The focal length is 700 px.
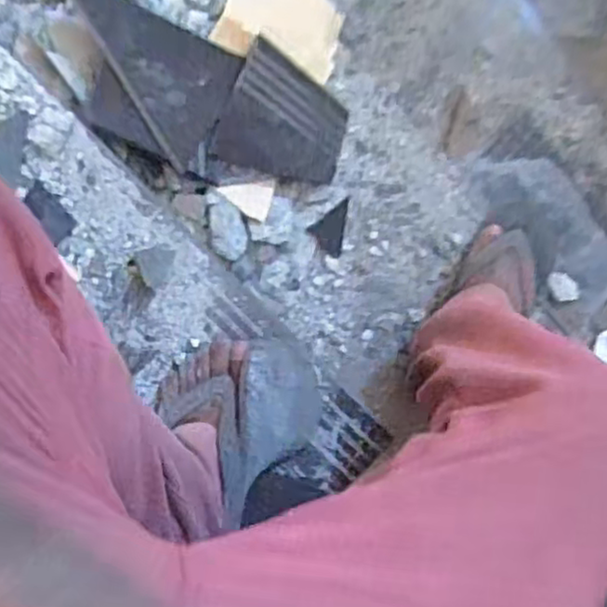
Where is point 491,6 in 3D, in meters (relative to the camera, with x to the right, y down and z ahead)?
(0.256, -0.385, 1.061)

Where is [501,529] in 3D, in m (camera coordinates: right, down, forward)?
(0.098, 0.112, 0.329)

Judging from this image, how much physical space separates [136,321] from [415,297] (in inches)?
14.00

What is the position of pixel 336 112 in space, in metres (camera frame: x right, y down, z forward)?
(0.036, -0.197, 0.830)

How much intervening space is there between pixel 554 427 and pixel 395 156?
0.547m

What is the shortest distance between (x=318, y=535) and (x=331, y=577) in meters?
0.021

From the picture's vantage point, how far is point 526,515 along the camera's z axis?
1.093 ft

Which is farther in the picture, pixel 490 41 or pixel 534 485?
pixel 490 41

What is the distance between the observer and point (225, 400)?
23.70 inches

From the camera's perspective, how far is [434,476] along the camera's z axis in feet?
1.122

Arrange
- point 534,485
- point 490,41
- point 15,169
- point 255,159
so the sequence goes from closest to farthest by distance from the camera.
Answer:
1. point 534,485
2. point 15,169
3. point 255,159
4. point 490,41

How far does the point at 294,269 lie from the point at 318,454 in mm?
236

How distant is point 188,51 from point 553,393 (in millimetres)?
498

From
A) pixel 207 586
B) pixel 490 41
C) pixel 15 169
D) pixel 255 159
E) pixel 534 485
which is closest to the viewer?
pixel 207 586

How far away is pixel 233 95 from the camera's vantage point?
2.416 feet

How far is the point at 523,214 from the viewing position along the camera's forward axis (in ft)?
2.768

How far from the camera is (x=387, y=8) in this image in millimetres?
1045

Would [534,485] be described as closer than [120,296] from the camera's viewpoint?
Yes

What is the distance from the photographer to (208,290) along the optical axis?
25.68 inches

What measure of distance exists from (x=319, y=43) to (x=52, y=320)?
583 mm

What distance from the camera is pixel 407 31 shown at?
41.29 inches

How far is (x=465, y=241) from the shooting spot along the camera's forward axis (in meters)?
0.858

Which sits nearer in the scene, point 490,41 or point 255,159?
point 255,159
